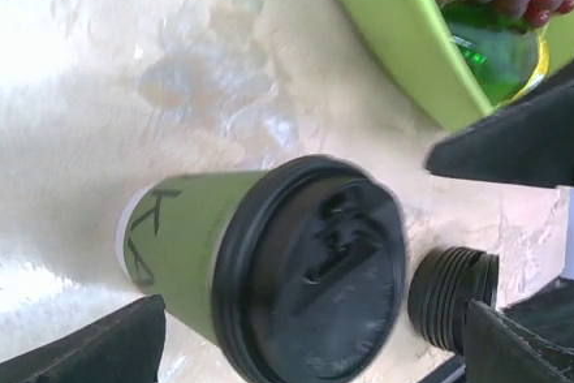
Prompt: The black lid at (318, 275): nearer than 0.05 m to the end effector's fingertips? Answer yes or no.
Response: yes

